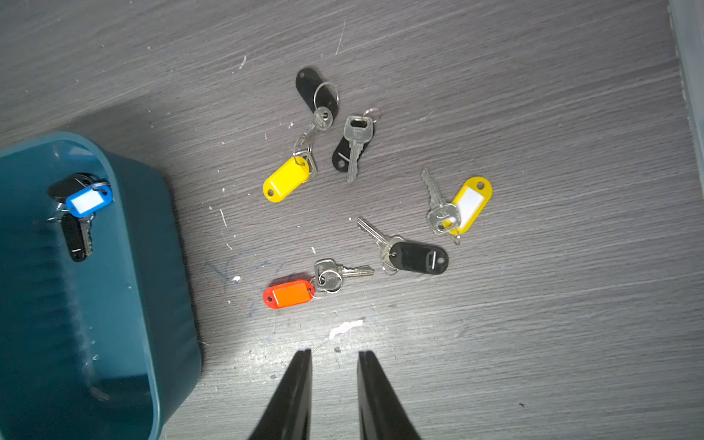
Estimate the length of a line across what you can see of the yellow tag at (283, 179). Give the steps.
Actual span ≈ 5.0 cm
Edges: (264, 195), (307, 162)
Span in the image = √((307 - 264)² + (195 - 162)²) = 54 px
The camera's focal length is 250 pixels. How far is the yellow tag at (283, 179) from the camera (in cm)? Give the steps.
Depth = focal length × actual span / span in the image = 250 × 5.0 / 54 = 23.1 cm
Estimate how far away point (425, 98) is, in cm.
20.8
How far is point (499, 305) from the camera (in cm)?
20.5
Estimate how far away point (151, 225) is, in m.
0.21
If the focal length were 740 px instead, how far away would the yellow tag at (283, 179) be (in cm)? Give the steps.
Depth = focal length × actual span / span in the image = 740 × 5.0 / 54 = 68.5 cm
